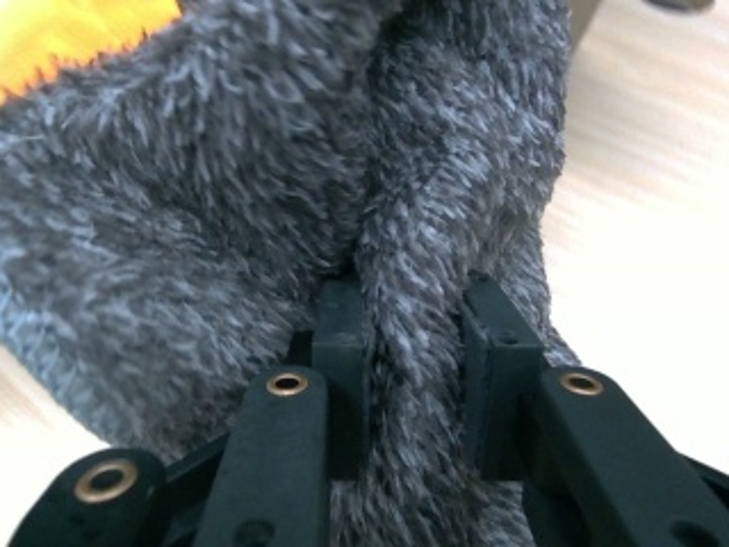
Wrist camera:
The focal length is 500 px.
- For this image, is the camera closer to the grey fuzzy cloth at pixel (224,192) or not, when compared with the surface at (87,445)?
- yes
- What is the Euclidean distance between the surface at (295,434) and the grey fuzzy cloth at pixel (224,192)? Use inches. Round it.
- about 2 in
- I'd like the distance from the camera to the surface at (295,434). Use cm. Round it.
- about 6 cm
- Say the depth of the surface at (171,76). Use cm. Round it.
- about 8 cm
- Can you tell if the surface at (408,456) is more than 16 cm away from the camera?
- no
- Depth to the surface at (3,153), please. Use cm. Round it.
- about 8 cm
